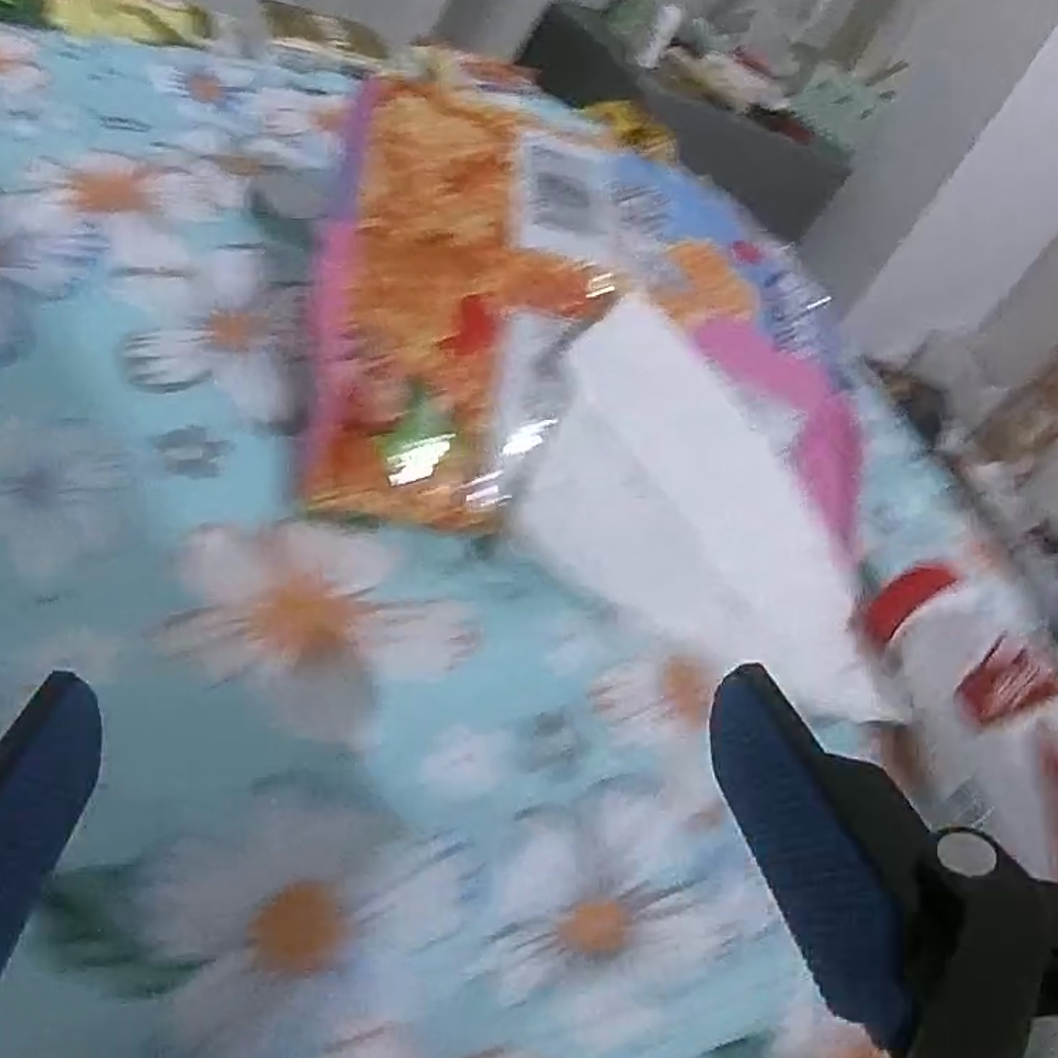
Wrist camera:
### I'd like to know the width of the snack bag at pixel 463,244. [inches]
3.0

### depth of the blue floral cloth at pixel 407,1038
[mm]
134

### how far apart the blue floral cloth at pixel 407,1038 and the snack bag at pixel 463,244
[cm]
19.8

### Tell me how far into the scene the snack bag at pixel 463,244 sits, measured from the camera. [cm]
24.0

